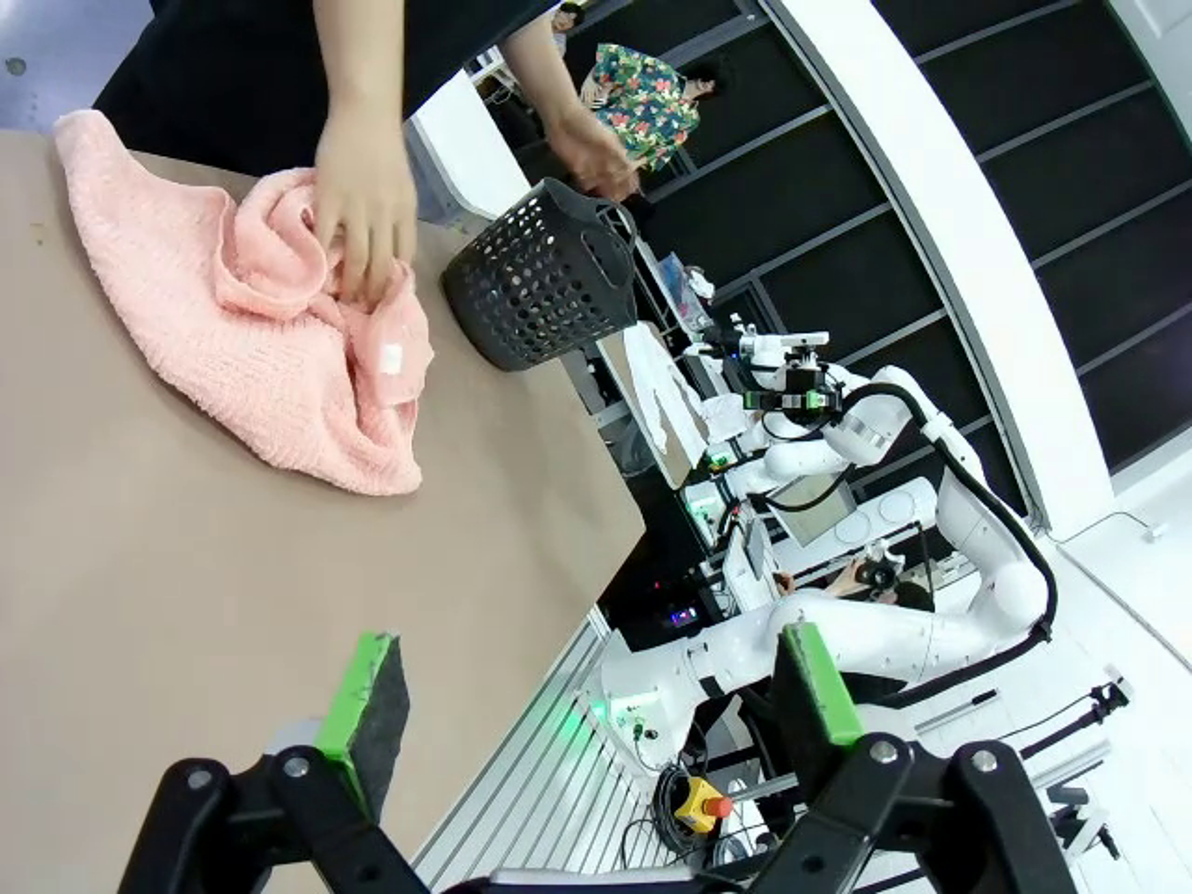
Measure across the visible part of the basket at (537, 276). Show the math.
Real size ≈ 21.2 cm
Edge pixels: (513, 207), (574, 349)
Size in the image = √((574 − 513)² + (349 − 207)²) = 155 px
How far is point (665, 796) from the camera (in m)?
1.043
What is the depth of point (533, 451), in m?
0.913
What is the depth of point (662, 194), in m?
4.260
